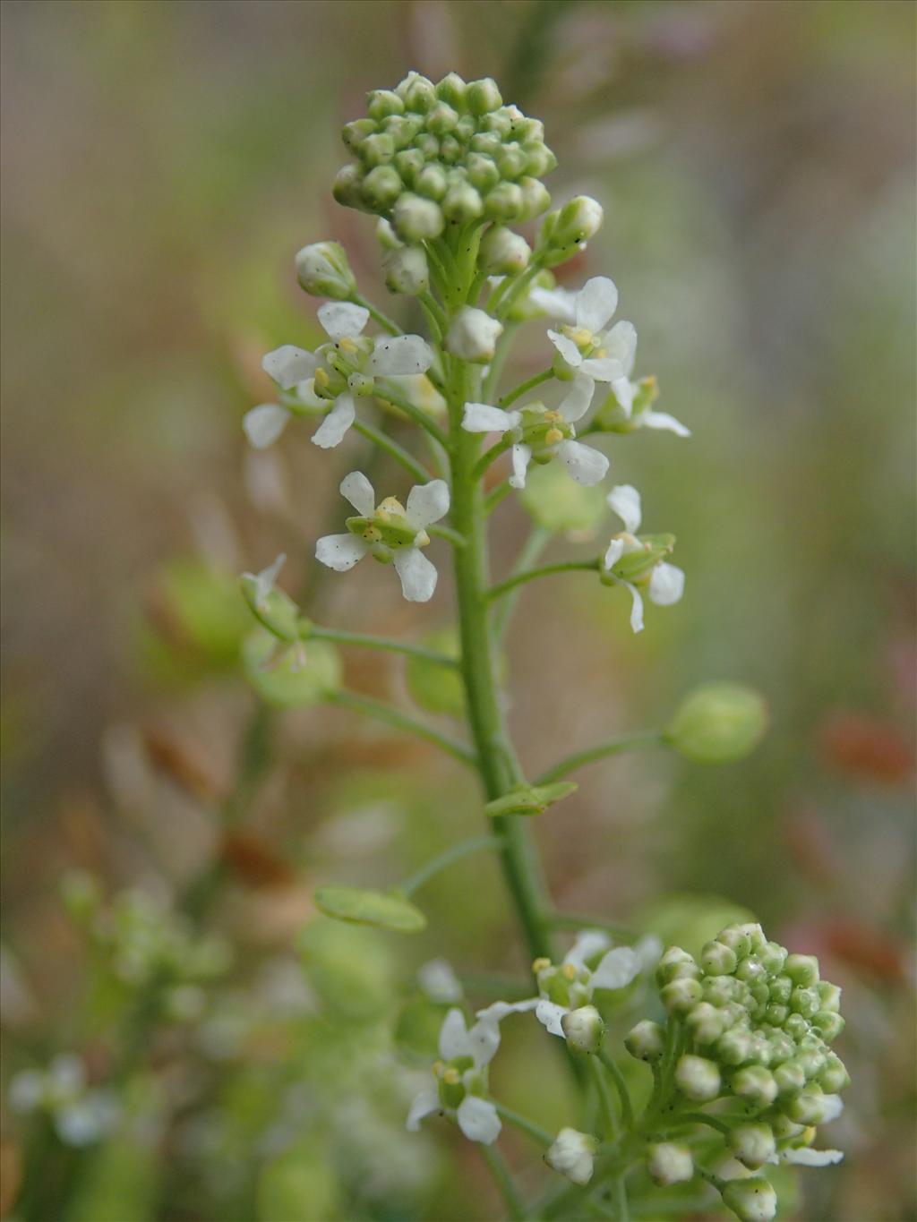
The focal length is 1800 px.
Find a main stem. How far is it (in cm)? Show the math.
Pixel: (483, 679)
Edges: (458, 362), (532, 953)
Apparent size = sqrt((532 - 458)^2 + (953 - 362)^2) = 596 px
True size: about 1.7 cm
Distance = focal length * true size / apparent size = 1800 * 1.7 / 596 = 5.1 cm
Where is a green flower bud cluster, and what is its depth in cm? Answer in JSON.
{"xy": [444, 158], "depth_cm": 4.6}
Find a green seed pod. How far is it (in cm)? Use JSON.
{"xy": [718, 723], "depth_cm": 5.5}
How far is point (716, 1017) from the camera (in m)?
0.045
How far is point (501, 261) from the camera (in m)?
0.046
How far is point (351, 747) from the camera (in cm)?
6.9
